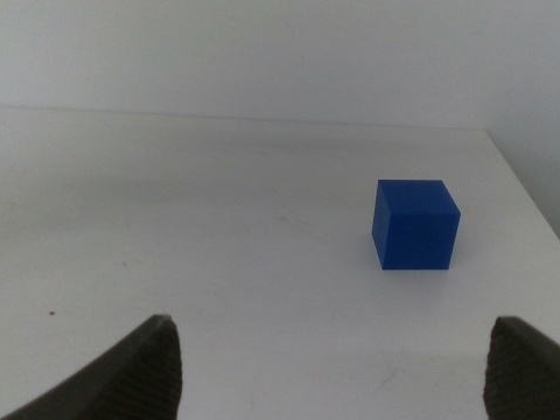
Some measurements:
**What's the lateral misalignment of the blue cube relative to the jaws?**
7.0 centimetres right

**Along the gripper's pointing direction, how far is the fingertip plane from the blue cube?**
approximately 25.6 centimetres

